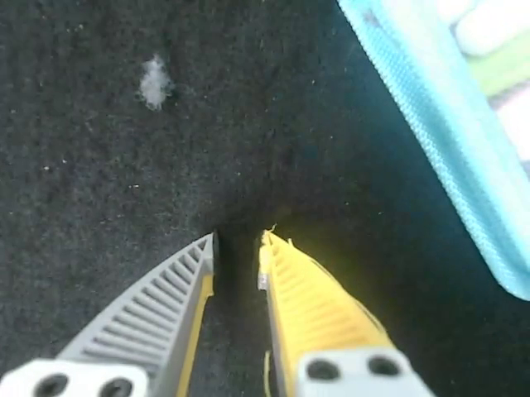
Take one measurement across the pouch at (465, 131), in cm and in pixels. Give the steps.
Actual size: about 2.2 cm
Endpoints: (425, 154), (495, 115)
Size in the image = sqrt((495 - 425)^2 + (154 - 115)^2) = 80 px
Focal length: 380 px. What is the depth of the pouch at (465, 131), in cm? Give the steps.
Depth = focal length * actual size / size in the image = 380 * 2.2 / 80 = 10.5 cm
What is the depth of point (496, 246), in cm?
11.0
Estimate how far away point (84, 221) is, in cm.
11.5
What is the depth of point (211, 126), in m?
0.109
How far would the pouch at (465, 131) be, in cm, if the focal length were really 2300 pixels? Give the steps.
Depth = focal length * actual size / size in the image = 2300 * 2.2 / 80 = 63.2 cm
